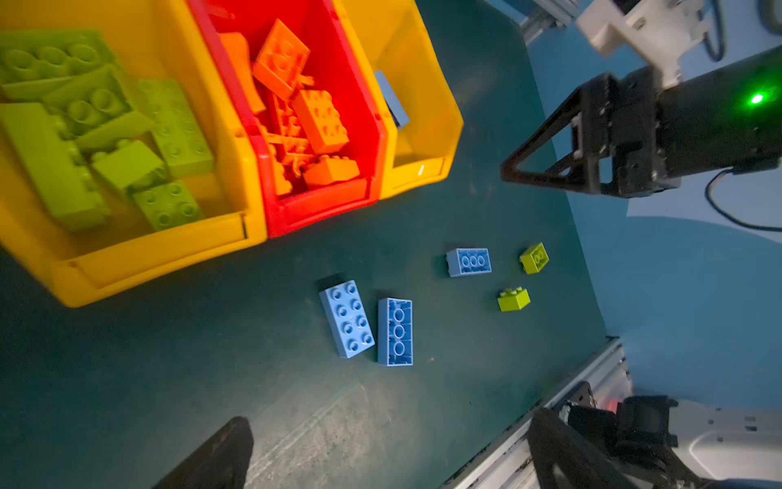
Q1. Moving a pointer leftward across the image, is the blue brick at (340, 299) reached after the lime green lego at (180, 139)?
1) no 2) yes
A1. 1) no

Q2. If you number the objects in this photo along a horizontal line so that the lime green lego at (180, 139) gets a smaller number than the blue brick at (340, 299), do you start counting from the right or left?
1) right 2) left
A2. 2) left

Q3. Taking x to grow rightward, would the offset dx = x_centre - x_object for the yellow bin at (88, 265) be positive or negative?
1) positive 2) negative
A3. 1) positive

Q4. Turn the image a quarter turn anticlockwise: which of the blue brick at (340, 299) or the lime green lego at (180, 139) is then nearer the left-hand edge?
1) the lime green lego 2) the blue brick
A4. 1) the lime green lego

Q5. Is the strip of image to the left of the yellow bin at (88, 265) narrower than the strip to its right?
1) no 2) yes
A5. 2) yes

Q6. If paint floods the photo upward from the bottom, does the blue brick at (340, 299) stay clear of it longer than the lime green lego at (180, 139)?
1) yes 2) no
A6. 2) no

